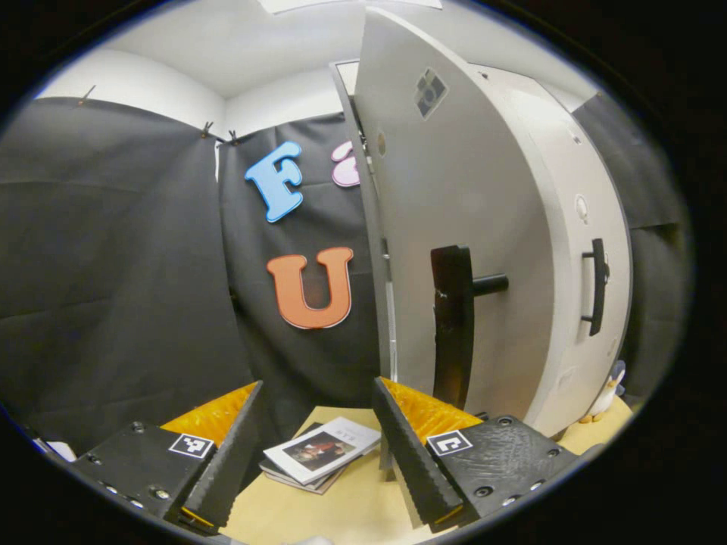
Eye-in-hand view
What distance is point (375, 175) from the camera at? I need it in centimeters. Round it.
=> The distance from the camera to point (375, 175) is 32cm.
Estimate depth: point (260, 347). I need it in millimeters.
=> Point (260, 347) lies at roughly 889mm from the camera.
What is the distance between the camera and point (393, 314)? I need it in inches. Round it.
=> The camera is separated from point (393, 314) by 13in.
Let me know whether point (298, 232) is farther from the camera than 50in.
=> No
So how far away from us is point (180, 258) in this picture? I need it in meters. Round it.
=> From the viewpoint of this photo, point (180, 258) is 0.63m away.
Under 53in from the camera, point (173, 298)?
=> Yes
